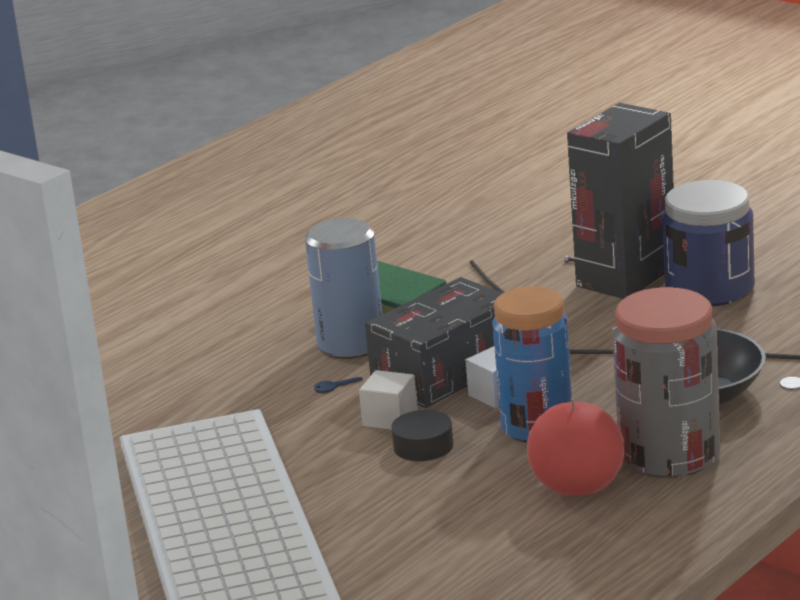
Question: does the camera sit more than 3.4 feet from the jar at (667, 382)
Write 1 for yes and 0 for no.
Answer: 1

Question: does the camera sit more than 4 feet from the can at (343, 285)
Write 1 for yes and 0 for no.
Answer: 1

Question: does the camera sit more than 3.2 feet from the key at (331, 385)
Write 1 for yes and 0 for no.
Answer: 1

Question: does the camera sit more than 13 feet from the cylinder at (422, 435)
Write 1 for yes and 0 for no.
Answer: 0

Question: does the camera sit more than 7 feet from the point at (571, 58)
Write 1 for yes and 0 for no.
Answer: 1

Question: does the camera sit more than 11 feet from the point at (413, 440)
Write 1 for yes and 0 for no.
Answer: 0

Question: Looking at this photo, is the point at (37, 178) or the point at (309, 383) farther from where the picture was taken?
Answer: the point at (309, 383)

